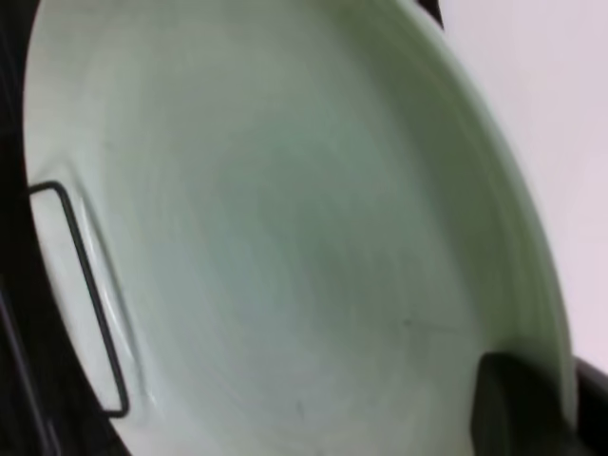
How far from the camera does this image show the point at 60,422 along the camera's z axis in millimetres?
298

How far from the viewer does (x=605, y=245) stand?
0.901 ft
